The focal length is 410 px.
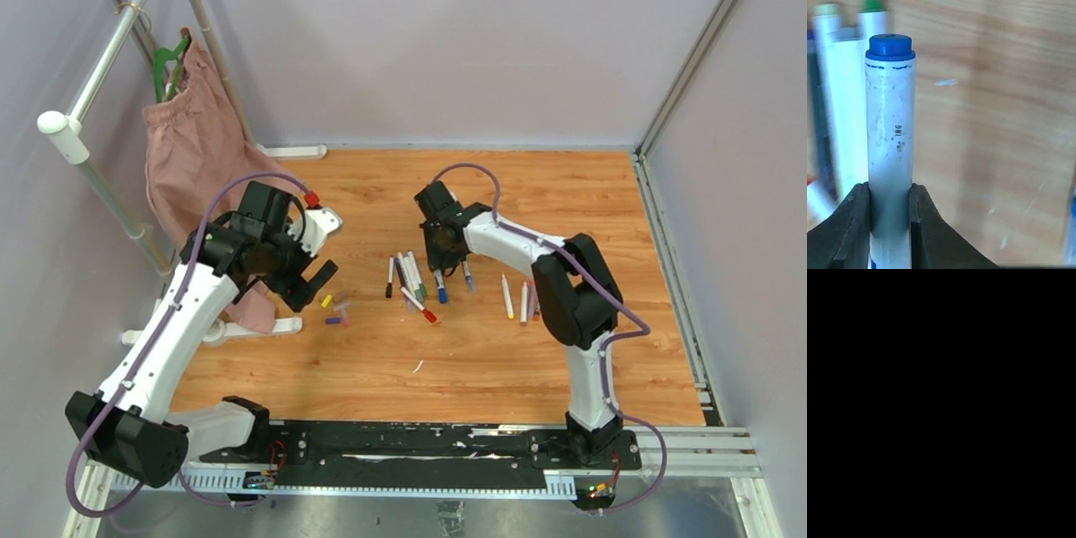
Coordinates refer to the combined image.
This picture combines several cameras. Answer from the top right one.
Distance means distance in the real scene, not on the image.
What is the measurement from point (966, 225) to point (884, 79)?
5.60 inches

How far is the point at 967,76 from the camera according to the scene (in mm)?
211

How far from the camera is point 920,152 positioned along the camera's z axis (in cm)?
22.7

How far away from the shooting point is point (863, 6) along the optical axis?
0.207 m

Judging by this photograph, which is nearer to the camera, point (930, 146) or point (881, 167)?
point (881, 167)

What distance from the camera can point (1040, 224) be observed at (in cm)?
22.9

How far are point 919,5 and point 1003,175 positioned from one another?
10.0 cm

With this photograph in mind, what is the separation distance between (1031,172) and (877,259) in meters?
0.109

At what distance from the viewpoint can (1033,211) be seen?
8.96 inches

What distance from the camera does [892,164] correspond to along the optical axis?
0.128 metres

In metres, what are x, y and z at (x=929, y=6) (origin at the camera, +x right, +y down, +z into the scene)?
(-0.006, -0.064, 0.204)

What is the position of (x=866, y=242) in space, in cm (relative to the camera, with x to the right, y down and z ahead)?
(-2.1, 3.0, 11.1)

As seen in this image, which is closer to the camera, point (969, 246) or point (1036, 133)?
point (969, 246)

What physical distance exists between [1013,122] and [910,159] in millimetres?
97

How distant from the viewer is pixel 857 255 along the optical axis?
92mm

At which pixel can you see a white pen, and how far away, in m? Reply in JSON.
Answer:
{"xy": [889, 125], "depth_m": 0.122}

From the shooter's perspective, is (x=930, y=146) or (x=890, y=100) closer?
(x=890, y=100)

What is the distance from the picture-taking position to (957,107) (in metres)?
0.216
